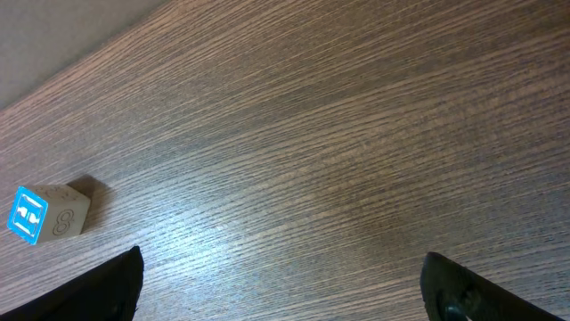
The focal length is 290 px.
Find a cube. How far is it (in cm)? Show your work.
Location: (50, 208)
Edge pixels: (38, 242), (57, 185)
Apparent span = sqrt((57 - 38)^2 + (242 - 185)^2) = 60 px
True span: about 3.7 cm
Distance from the camera = focal length * true span / apparent span = 290 * 3.7 / 60 = 17.9 cm
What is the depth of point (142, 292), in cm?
18.8
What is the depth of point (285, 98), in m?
0.169
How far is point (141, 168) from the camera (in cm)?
19.4
